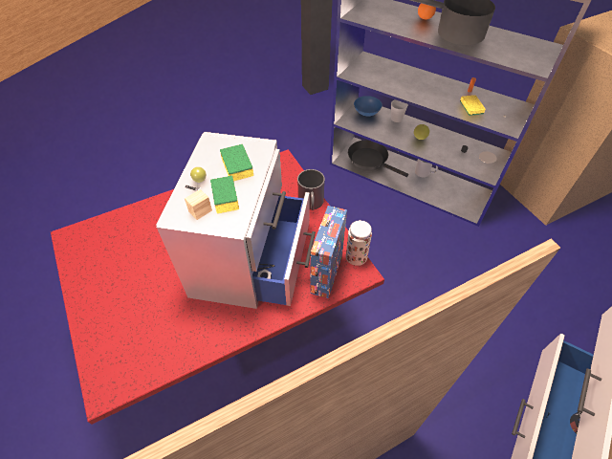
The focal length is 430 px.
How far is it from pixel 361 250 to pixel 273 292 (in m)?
0.289

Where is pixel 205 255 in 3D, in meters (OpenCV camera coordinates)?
(-0.252, 0.066, 1.079)

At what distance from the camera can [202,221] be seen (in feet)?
3.374

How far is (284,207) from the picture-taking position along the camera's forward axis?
1.384 meters

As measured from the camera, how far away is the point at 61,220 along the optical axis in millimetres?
2302

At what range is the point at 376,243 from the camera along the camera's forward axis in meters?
2.197

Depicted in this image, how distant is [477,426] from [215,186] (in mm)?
1374

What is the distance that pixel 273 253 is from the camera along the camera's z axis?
4.462 feet

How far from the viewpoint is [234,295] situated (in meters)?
1.220

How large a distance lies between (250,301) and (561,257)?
169.9 centimetres

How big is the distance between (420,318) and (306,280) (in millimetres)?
729

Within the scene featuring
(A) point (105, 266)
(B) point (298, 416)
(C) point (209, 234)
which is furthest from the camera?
(A) point (105, 266)

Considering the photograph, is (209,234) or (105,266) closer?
(209,234)

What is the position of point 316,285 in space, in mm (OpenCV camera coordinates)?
(32, 161, 1238)

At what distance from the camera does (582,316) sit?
1936mm

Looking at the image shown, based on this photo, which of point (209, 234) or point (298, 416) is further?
point (209, 234)

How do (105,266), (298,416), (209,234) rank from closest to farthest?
(298,416) → (209,234) → (105,266)

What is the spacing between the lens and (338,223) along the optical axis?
1173 millimetres

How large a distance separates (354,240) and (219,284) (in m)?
0.401

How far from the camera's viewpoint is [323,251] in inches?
43.85

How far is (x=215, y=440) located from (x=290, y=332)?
136.7 cm

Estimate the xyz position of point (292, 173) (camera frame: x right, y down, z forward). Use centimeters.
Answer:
(-5.2, -20.8, 160.4)
